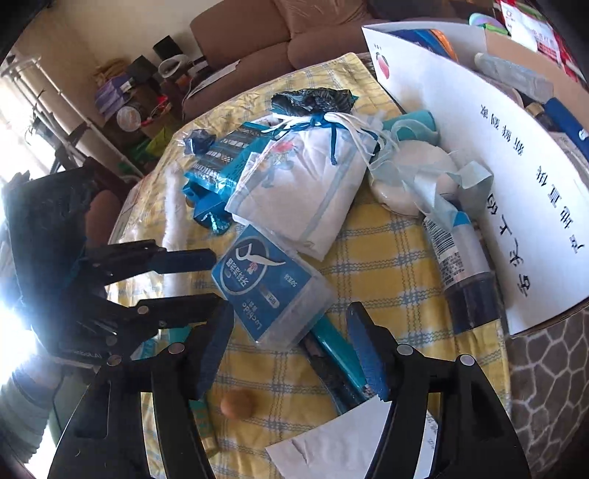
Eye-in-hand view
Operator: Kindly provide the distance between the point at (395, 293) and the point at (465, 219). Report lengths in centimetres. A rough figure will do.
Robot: 7cm
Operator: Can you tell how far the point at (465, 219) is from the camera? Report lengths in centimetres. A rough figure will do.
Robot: 11cm
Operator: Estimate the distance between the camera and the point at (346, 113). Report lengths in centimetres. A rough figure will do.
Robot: 17cm
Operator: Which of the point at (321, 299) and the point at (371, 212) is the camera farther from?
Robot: the point at (371, 212)
